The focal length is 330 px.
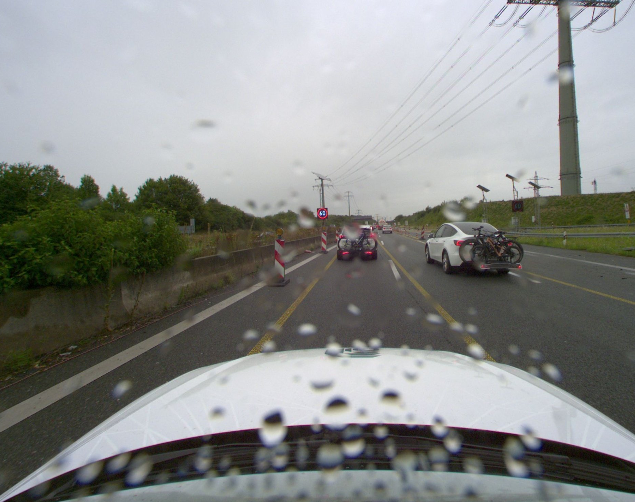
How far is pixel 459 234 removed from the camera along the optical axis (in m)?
9.25

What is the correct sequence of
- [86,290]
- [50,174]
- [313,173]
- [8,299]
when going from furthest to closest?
[50,174] > [313,173] > [86,290] > [8,299]

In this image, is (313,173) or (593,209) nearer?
(313,173)

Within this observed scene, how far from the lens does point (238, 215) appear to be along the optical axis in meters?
79.8

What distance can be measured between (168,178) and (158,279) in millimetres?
65287

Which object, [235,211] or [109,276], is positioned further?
[235,211]

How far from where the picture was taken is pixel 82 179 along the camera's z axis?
55764 mm

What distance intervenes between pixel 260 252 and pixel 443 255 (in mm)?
6418

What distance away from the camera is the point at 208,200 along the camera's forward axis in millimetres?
74909

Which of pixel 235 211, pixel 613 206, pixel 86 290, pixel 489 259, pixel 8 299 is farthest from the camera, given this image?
pixel 235 211

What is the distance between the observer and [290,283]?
9002 millimetres

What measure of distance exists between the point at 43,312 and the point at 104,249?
1073 millimetres

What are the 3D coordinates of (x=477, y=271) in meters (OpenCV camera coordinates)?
(4.32, 0.54, 8.60)

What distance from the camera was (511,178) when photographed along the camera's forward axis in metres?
32.3

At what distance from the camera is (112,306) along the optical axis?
17.5ft

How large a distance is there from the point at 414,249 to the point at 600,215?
4521cm

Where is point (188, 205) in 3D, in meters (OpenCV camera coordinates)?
(-24.03, -8.61, 64.51)

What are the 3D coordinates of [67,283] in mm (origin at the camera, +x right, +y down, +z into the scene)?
(-3278, 394, 4752)

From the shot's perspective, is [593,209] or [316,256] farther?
[593,209]

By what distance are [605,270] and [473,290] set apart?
5.65m

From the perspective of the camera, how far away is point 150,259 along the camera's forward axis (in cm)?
611

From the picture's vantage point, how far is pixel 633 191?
152ft

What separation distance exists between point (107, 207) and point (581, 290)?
221ft
